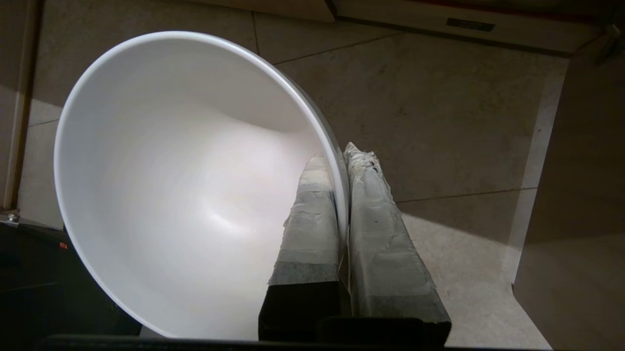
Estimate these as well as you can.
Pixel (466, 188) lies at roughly 616 mm from the camera.
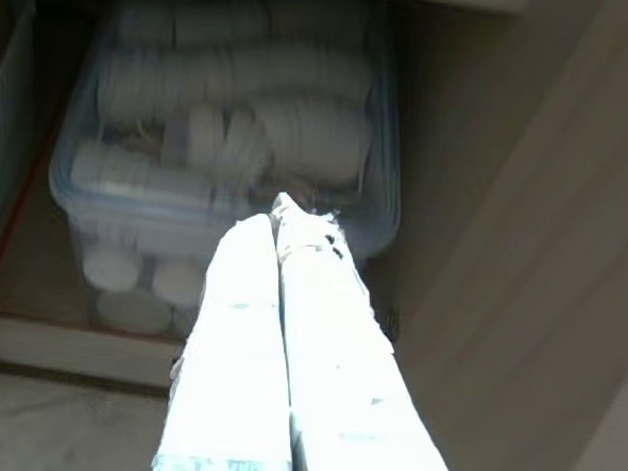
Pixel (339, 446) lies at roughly 80 mm from the camera.
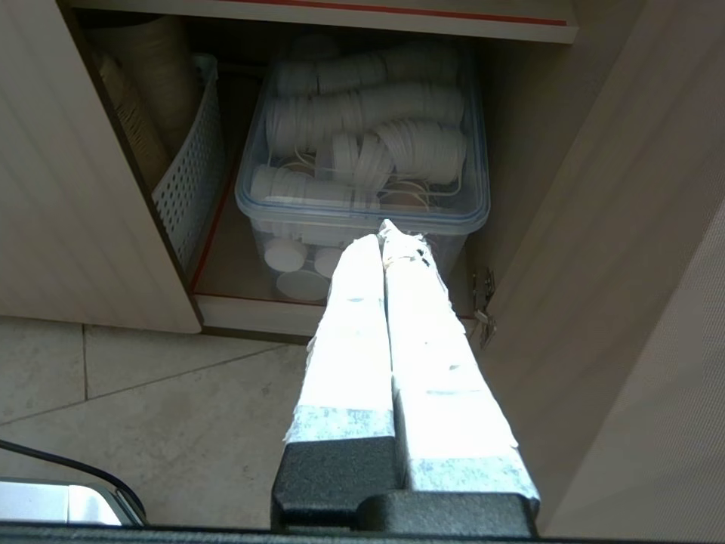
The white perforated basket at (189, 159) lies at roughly 677 mm from the camera.
